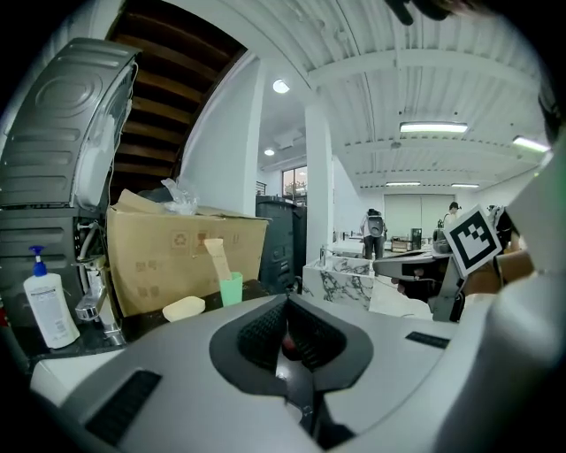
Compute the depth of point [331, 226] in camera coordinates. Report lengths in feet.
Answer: 4.7
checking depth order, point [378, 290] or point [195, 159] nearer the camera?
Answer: point [195, 159]
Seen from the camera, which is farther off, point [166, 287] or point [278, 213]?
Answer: point [278, 213]
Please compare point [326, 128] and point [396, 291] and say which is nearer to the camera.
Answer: point [326, 128]
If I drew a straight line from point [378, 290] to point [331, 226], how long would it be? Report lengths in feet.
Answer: 5.3
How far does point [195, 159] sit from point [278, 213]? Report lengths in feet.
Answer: 4.1
